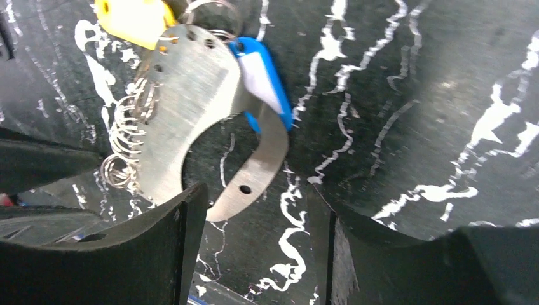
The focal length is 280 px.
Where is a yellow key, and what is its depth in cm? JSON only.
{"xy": [135, 20], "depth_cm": 12.6}
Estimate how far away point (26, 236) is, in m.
0.161
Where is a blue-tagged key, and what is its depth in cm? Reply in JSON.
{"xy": [260, 76], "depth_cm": 12.0}
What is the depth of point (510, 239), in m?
0.033
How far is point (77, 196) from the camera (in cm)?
27.8
